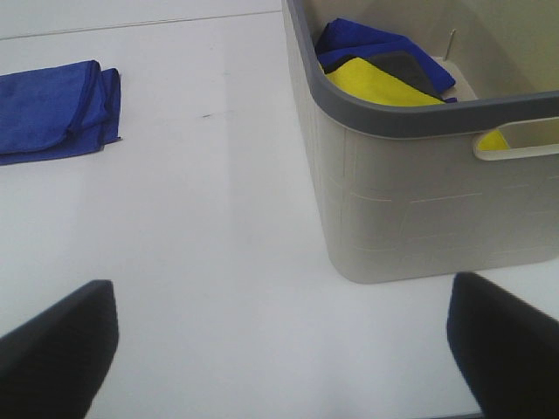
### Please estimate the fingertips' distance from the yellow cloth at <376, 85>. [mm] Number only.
384

